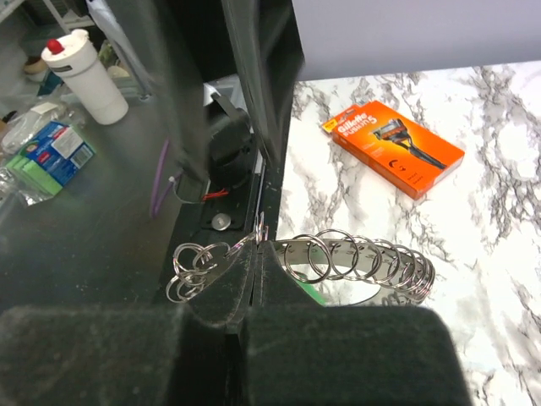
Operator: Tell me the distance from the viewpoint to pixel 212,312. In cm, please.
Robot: 7.3 cm or so.
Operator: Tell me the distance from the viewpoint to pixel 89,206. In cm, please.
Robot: 58.2 cm or so.
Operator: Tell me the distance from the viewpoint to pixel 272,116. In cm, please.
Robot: 11.6 cm or so.
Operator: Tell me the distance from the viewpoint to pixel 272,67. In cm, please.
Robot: 15.0 cm or so.
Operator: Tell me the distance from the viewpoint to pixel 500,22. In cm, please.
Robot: 57.4 cm or so.
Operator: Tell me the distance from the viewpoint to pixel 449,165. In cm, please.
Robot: 46.6 cm or so.
